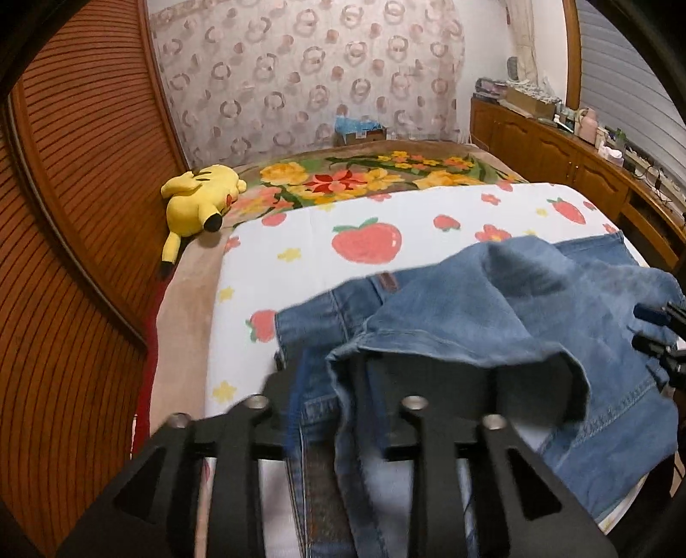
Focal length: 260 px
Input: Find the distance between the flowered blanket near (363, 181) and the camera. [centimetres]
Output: 97 cm
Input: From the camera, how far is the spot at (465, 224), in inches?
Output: 12 in
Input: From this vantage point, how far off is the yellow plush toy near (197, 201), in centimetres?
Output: 70 cm
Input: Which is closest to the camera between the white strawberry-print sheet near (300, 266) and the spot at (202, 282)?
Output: the white strawberry-print sheet near (300, 266)
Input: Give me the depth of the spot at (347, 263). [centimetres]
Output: 26 cm
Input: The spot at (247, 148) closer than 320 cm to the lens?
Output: yes
